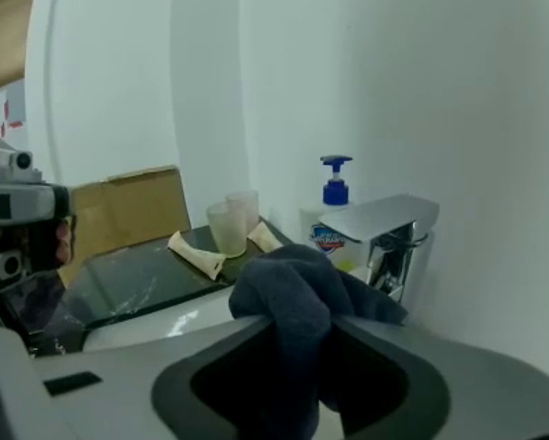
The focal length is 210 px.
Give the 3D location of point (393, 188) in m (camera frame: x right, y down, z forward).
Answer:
(0.143, -0.039, 0.227)

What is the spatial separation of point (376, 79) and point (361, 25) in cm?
8.3

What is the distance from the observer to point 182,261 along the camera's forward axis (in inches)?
16.95

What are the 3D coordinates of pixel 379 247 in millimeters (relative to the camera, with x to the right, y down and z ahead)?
(86, 24, 159)

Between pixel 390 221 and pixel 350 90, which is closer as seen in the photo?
pixel 390 221

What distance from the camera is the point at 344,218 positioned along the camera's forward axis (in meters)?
0.130

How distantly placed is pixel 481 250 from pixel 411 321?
5.74 inches

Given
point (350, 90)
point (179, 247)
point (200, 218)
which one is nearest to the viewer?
point (350, 90)

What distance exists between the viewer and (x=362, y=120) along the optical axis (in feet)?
0.794

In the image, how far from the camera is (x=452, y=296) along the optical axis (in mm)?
180

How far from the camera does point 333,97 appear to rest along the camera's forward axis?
0.275 metres

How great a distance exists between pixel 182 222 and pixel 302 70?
0.794m

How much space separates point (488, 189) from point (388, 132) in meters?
0.127

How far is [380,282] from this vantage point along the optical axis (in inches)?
6.42

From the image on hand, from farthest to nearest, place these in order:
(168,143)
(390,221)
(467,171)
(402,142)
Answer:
(168,143), (402,142), (467,171), (390,221)

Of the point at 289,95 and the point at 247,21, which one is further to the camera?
the point at 247,21

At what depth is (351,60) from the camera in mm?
226

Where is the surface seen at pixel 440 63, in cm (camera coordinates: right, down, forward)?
(15.6, -15.3, 13.5)

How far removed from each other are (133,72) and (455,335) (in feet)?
3.862

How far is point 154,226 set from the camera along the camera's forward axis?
85.9cm

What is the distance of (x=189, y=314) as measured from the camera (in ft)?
1.031

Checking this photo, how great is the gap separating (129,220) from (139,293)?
23.64 inches

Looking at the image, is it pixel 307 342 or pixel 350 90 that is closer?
pixel 307 342
